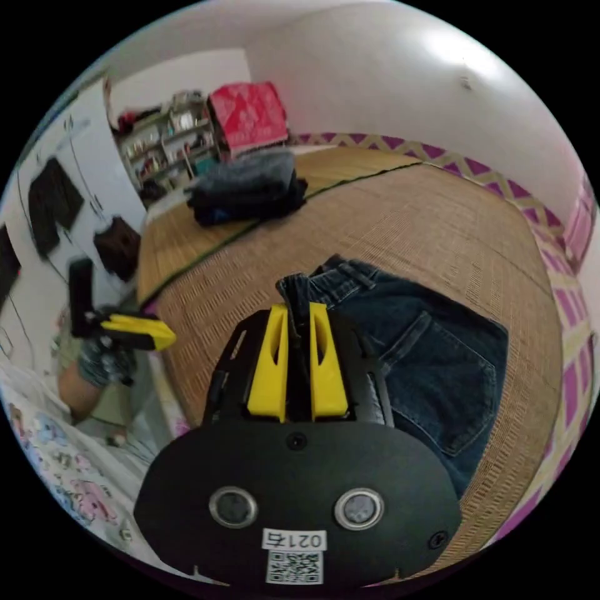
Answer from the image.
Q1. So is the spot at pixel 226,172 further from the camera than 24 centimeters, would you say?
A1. Yes

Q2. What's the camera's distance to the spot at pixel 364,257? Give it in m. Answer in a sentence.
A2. The range from the camera to the spot at pixel 364,257 is 0.342 meters.

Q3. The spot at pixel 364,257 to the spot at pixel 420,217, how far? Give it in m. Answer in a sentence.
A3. The spot at pixel 364,257 and the spot at pixel 420,217 are 0.292 meters apart.

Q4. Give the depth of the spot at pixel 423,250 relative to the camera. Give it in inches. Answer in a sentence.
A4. From where the picture was taken, the spot at pixel 423,250 is about 13.2 inches away.

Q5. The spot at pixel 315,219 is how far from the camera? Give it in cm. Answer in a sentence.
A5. The range from the camera to the spot at pixel 315,219 is 44.5 centimeters.

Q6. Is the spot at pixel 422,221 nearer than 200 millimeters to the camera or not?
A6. No

